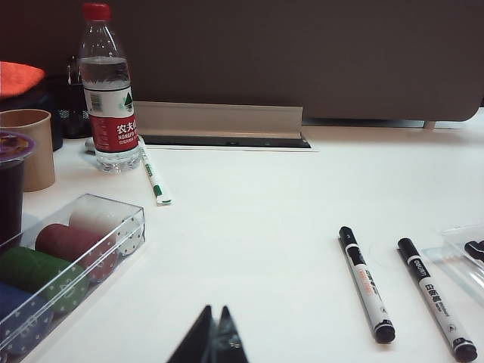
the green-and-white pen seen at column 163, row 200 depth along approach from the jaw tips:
12.6 in
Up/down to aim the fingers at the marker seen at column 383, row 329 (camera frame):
down
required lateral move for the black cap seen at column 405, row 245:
right
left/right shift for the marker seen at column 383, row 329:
4.6 in to the right
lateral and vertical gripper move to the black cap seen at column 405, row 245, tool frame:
7.1 in to the right; 6.5 in down
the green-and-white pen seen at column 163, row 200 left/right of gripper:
left
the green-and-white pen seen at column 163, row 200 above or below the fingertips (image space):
above
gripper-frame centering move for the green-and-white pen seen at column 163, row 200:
4.2 in to the left; 6.3 in down
